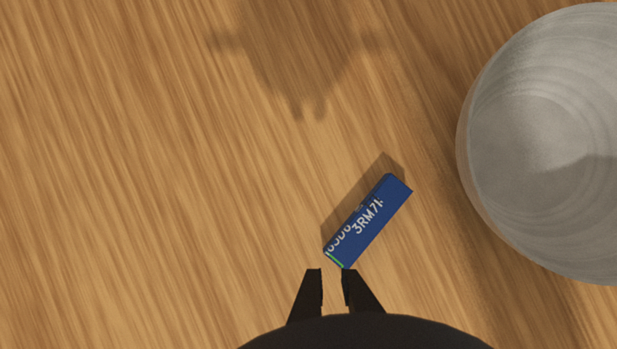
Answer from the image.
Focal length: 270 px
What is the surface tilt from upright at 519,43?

approximately 20 deg

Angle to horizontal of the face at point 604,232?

approximately 55 deg

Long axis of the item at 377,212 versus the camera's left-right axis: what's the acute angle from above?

approximately 50 deg

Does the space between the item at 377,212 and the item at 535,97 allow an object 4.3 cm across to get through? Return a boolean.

false

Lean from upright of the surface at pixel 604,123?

approximately 41 deg

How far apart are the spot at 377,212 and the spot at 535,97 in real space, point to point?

approximately 14.6 cm

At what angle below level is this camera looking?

approximately 88 deg

